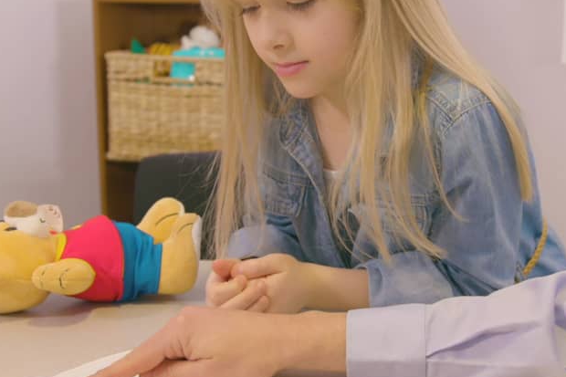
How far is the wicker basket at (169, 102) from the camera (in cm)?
266.0
